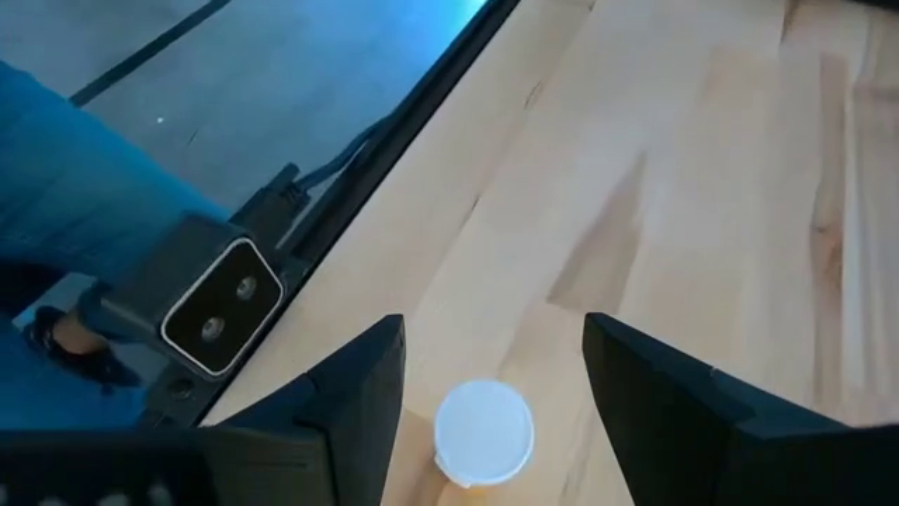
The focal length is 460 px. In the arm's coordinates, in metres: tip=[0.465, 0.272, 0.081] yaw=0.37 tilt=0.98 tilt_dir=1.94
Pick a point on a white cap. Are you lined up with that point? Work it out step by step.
White cap: pixel (483, 426)
Where the gripper would land, going straight down: (481, 424)
Offset right in the picture ≈ -0.004 m
Offset up in the picture ≈ -0.017 m
Picture right, in the arm's axes = (cos(yaw), sin(yaw)) = (cos(0.37), sin(0.37)) = (0.932, 0.362)
Picture up, in the arm's axes = (-sin(yaw), cos(yaw)) = (-0.362, 0.932)
Move = offset right × picture right + offset up × picture up = -0.004 × (0.932, 0.362) + (-0.017) × (-0.362, 0.932) = (0.002, -0.017) m
Target = tip + move = (0.465, 0.272) + (0.002, -0.017) = (0.467, 0.255) m
Length of the move = √(0.002² + (-0.017)²) = 0.017 m
Lined up (within 0.02 m)? 0.017 < 0.02, so yes
